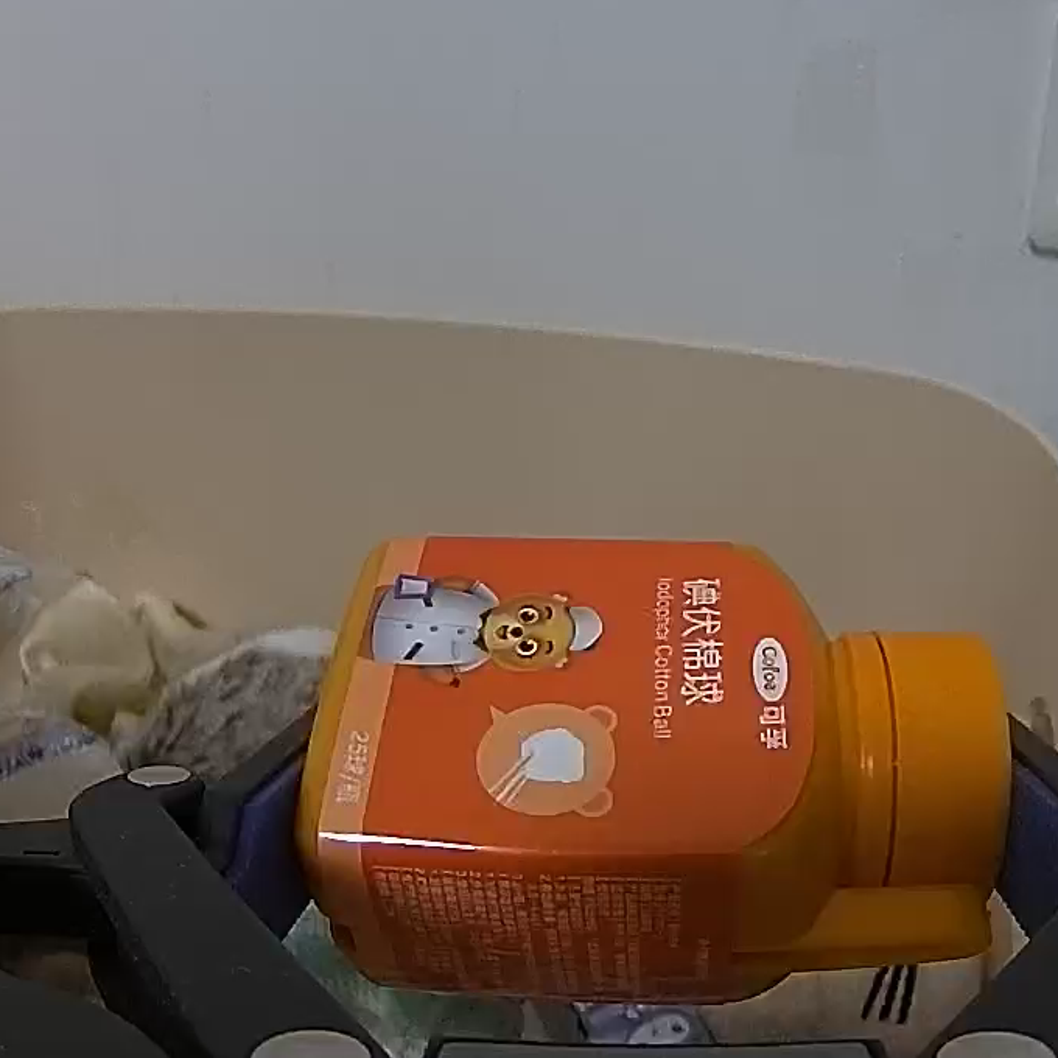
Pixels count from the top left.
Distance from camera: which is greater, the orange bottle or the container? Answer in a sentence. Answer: Between the orange bottle and the container, the greater distance from the camera belongs to the container.
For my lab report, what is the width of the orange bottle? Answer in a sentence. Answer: From the image, the width of the orange bottle is estimated at 2.0 inches.
